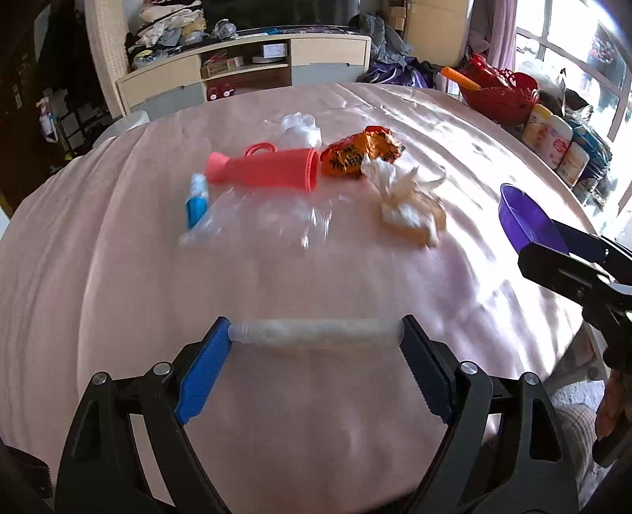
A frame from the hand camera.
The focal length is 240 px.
The distance of the red plastic cup at pixel 269,170 from the pink tablecloth at pixel 119,277 is about 13.7 centimeters.
The camera sees the orange wrapper at pixel 360,152 at a depth of 17.4 centimeters.
The cluttered cabinet at pixel 245,67 is more remote from the camera than pixel 309,420 by 94.2 centimeters.
The z-distance from the camera to the white tube at pixel 316,334 is 11.0 centimeters.
From the cluttered cabinet at pixel 245,67 to the orange wrapper at pixel 360,152 it is 137.7 centimeters.
The estimated depth of the pink tablecloth at pixel 119,277 from the camera is 13.3 centimeters.
